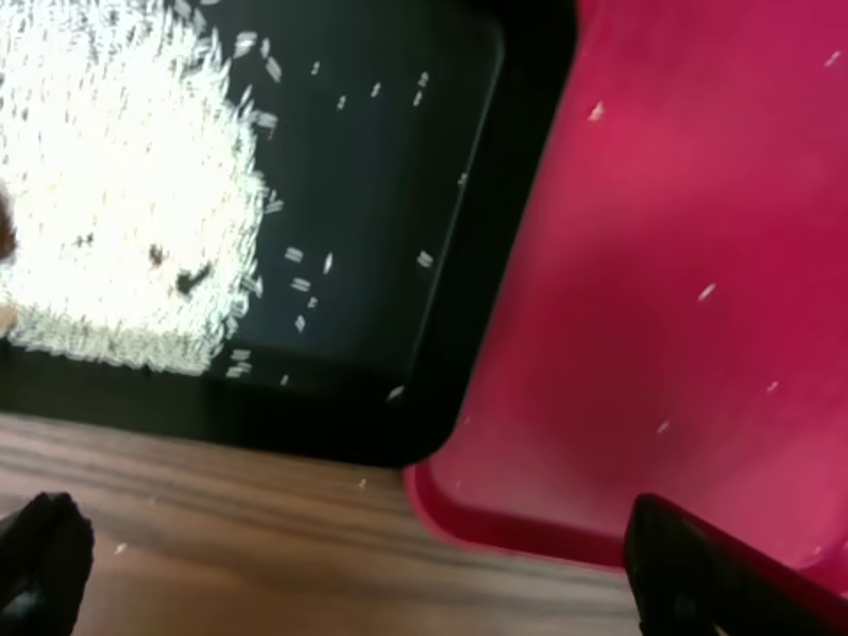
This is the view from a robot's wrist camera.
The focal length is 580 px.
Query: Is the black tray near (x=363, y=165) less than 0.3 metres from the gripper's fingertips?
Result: yes
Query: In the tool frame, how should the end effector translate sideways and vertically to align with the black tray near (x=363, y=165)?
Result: right: 0.002 metres, up: 0.028 metres
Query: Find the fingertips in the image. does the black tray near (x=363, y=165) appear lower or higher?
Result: higher
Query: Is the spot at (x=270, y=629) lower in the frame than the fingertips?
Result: yes
